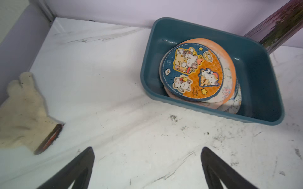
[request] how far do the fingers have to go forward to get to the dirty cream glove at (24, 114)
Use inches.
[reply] Approximately 5.4in.
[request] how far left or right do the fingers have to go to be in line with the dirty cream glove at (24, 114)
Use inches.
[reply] For the dirty cream glove at (24, 114): 11.5in left.
